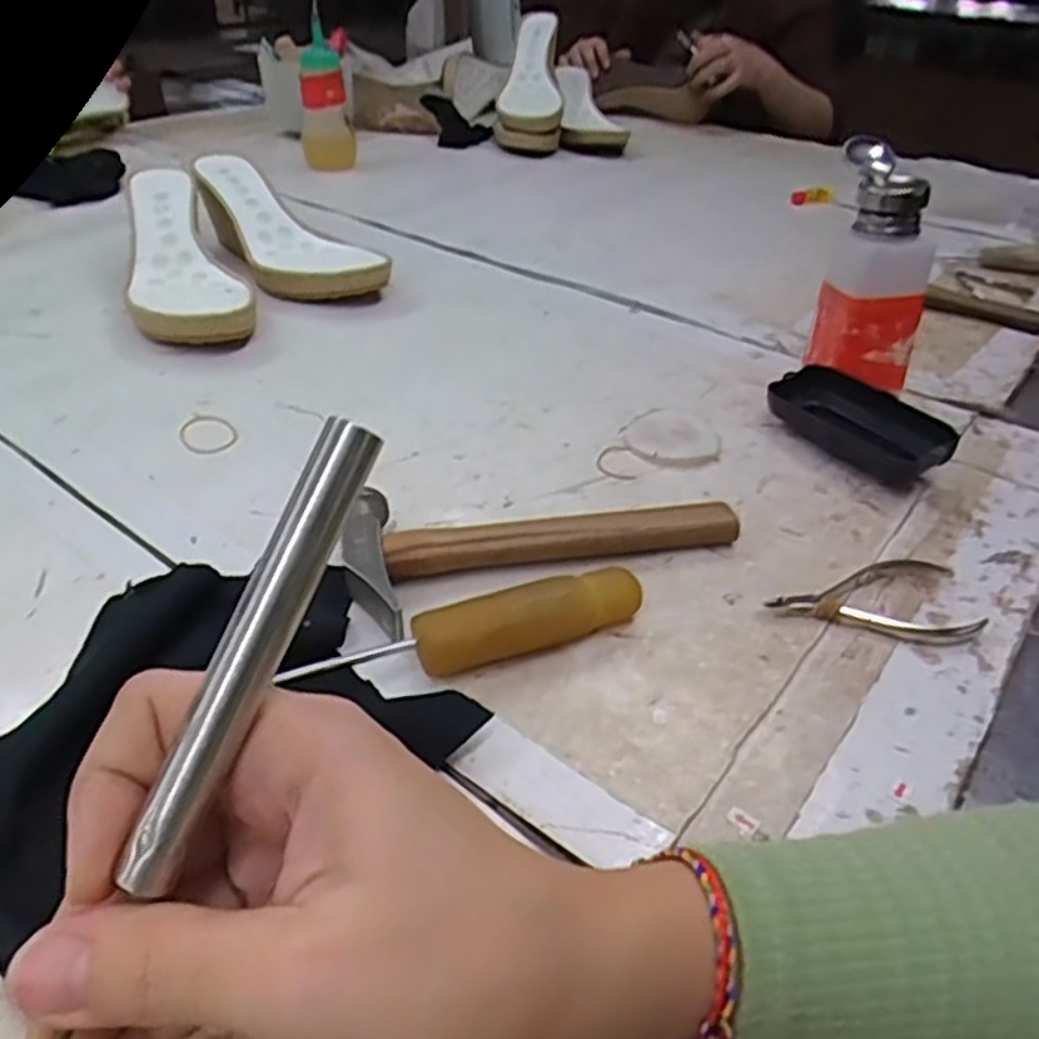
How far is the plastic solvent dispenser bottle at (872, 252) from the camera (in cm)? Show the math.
Opposite edges: (888, 146), (844, 374)
True size ≈ 15.2 cm
Size in the image = sqrt((888 - 844)^2 + (374 - 146)^2) = 232 px
Focal length ≈ 800 px
Depth = focal length * true size / size in the image = 800 * 15.2 / 232 = 52.4 cm
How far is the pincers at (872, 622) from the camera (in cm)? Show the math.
Opposite edges: (777, 596), (975, 636)
True size ≈ 9.6 cm
Size in the image = sqrt((975 - 777)^2 + (636 - 596)^2) = 202 px
Depth = focal length * true size / size in the image = 800 * 9.6 / 202 = 38.0 cm
